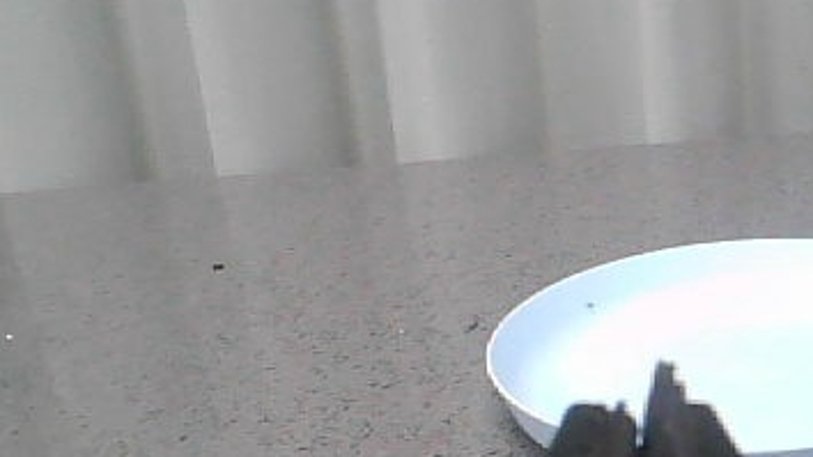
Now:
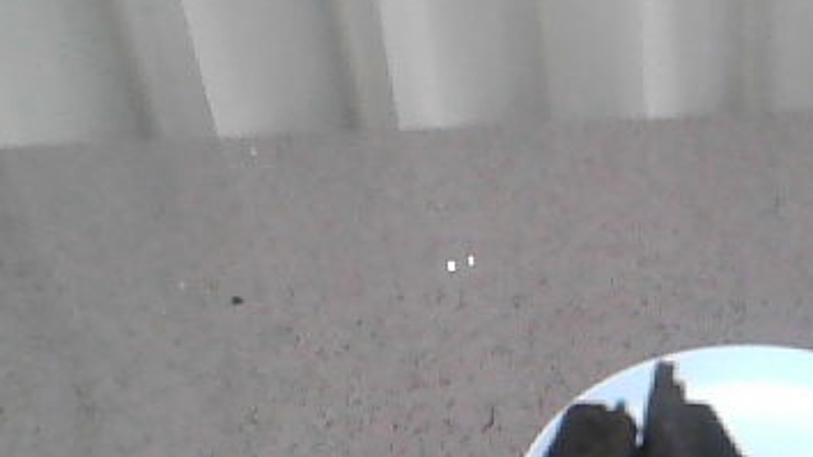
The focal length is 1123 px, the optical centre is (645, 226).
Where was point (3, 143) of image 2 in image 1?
[1, 191]
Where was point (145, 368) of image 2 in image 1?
[112, 312]
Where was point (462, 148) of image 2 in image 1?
[460, 170]
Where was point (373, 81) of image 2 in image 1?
[373, 120]
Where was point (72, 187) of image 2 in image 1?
[63, 211]
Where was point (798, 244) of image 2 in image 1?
[801, 205]
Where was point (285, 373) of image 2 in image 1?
[259, 307]
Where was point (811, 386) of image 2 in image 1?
out of view
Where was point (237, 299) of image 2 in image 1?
[217, 266]
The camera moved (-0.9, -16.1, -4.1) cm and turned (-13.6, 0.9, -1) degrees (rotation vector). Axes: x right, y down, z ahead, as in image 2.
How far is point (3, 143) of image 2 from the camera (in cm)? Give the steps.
In image 1: (1, 191)
Lens distortion: small
Without the rotation = (1, 191) rotated by (13.6, -0.9, 1) degrees = (-45, -97)
Shift in y = -97 - 143 = -240 px
Pixels from centre = -97 - 226 = -323 px
Depth = (focal length * move down - pixels from centre * move ahead) / shift = (1123 * (-16.1) - (-323) * (-4.1)) / (-240) = (-18080.3 - 1324.3) / (-240) = -19404.6 / (-240) = 80.9 cm
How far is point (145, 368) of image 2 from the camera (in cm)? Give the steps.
In image 1: (112, 312)
Lens distortion: small
Without the rotation = (112, 312) rotated by (13.6, -0.9, 1) degrees = (85, 34)
Shift in y = 34 - 368 = -334 px
Pixels from centre = 34 - 226 = -192 px
Depth = (focal length * move down - pixels from centre * move ahead) / shift = (1123 * (-16.1) - (-192) * (-4.1)) / (-334) = (-18080.3 - 787.2) / (-334) = -18867.5 / (-334) = 56.5 cm
